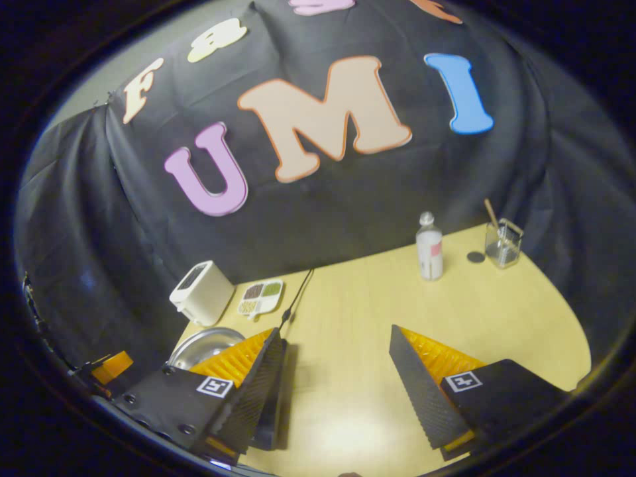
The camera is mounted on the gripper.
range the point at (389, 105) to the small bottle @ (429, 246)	40cm
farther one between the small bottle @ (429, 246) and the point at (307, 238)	the point at (307, 238)
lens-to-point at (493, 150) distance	42cm
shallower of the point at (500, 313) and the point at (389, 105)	the point at (500, 313)
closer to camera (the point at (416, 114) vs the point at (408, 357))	the point at (408, 357)
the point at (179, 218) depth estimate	67cm
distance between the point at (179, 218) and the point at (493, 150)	109cm
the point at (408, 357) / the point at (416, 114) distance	59cm
